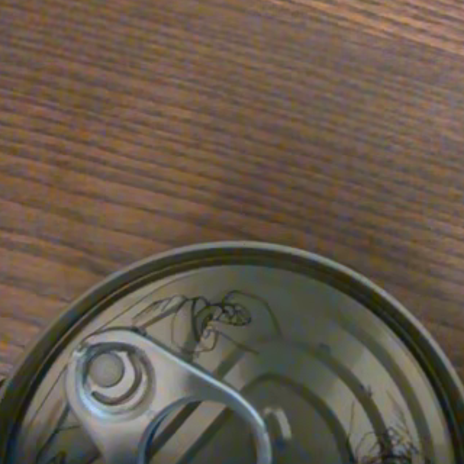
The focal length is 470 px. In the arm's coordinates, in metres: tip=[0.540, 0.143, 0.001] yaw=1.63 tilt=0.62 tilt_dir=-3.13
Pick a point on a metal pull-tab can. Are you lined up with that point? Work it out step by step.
Metal pull-tab can: pixel (261, 390)
Going straight down, the gripper lands at: (287, 397)
Offset right in the image ≈ -0.005 m
Offset up in the image ≈ 0.005 m
Image right, in the arm's axes = (cos(yaw), sin(yaw)) = (cos(1.63), sin(1.63)) = (-0.059, 0.998)
Image up, in the arm's axes = (-sin(yaw), cos(yaw)) = (-0.998, -0.059)
Move = offset right × image right + offset up × image up = -0.005 × (-0.059, 0.998) + 0.005 × (-0.998, -0.059) = (-0.005, -0.005) m
Target = tip + move = (0.540, 0.143) + (-0.005, -0.005) = (0.535, 0.138) m
Length of the move = √((-0.005)² + (-0.005)²) = 0.007 m
Lined up (within 0.02 m)? 0.007 < 0.02, so yes
